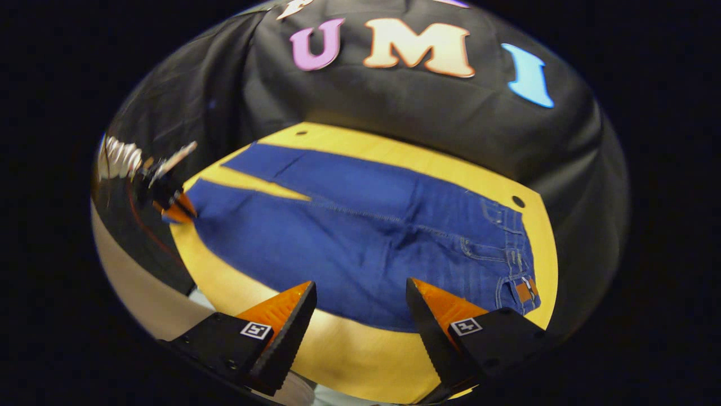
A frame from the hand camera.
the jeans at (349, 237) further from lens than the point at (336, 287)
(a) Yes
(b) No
a
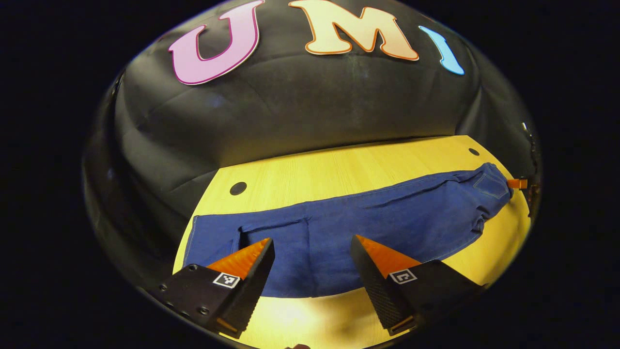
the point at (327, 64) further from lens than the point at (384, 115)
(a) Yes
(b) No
b
